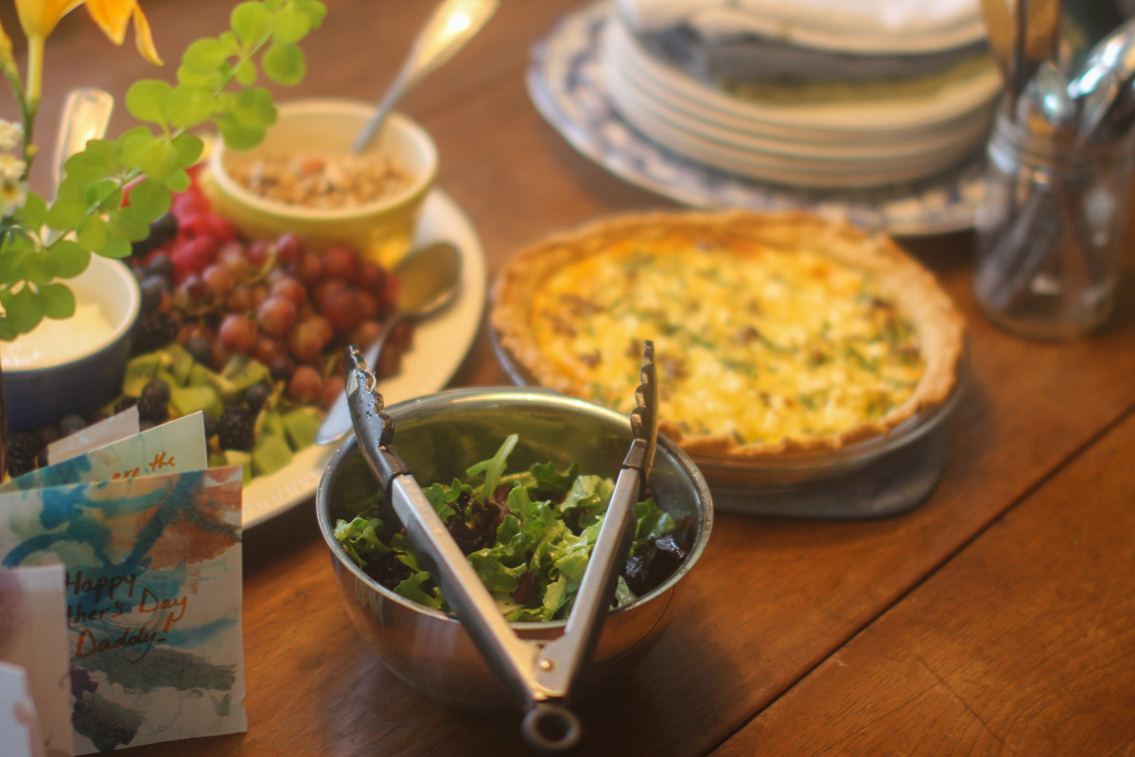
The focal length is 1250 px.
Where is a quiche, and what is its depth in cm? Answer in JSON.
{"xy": [736, 327], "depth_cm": 68.9}
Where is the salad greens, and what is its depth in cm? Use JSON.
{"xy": [518, 536], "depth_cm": 48.3}
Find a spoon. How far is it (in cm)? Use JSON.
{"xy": [410, 306], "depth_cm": 66.1}
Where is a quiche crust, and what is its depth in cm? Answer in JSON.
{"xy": [742, 235], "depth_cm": 74.8}
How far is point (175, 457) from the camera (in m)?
0.470
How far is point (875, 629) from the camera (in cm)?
54.7
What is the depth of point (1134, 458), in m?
0.632
